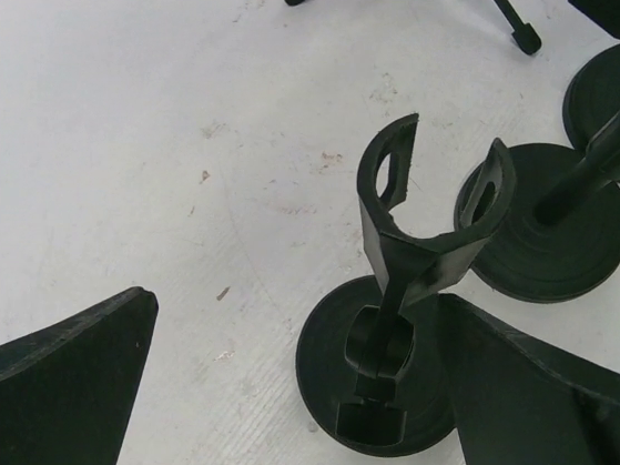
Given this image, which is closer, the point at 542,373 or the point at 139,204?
the point at 542,373

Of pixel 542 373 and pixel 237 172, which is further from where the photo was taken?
pixel 237 172

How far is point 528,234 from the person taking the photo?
314mm

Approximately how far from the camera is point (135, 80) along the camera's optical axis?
0.402 metres

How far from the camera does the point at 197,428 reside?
0.320 metres

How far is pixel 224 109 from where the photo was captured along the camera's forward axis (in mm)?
384

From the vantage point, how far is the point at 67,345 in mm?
97

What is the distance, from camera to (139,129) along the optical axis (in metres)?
0.389

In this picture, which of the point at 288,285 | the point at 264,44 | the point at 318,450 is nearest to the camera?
the point at 318,450

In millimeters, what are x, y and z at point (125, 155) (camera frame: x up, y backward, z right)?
(61, -384, -147)

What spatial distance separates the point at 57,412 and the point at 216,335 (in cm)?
24.6

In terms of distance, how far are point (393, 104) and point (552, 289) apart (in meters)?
0.173

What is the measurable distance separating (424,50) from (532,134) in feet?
0.346

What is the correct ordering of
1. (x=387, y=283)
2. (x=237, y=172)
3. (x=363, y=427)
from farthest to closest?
(x=237, y=172)
(x=363, y=427)
(x=387, y=283)

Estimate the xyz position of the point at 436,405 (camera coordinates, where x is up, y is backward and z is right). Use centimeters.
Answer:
(-10.9, -29.8, 7.9)

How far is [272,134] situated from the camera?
373 millimetres

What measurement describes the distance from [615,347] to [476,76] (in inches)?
8.39

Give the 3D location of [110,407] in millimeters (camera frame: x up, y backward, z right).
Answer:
(-44, -118, -50)

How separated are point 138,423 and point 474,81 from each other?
0.347m

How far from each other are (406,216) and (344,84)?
0.117m

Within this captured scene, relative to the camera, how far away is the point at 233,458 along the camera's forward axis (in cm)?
31.2

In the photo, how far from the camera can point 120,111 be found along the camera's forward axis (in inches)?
15.57

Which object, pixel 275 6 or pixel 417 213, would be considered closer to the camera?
pixel 417 213
